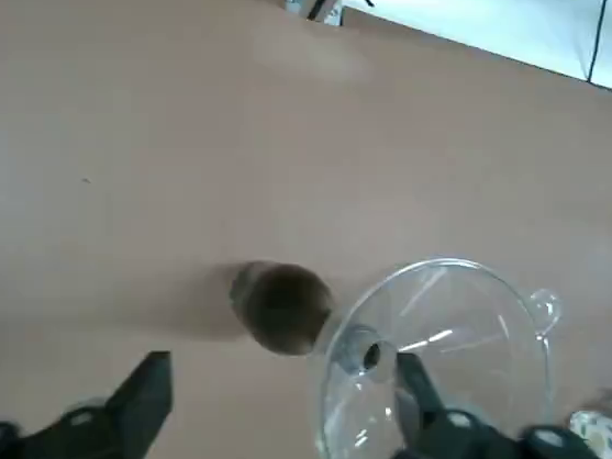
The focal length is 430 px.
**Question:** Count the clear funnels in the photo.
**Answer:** There is one clear funnel.

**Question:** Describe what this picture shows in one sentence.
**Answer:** A clear funnel and a dark, round-topped object sit on a plain tan surface, with black gripper fingers reaching in from the bottom edge.

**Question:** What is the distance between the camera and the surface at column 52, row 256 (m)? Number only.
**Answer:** 0.465

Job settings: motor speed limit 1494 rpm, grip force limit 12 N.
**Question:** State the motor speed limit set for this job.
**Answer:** The motor speed limit is 1494 rpm.

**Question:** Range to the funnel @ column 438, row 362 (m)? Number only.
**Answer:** 0.359

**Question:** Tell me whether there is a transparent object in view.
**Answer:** Yes, there is a transparent object in view.

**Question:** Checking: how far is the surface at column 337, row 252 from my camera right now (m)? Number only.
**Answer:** 0.557

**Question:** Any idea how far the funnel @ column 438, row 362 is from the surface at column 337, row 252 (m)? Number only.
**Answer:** 0.226

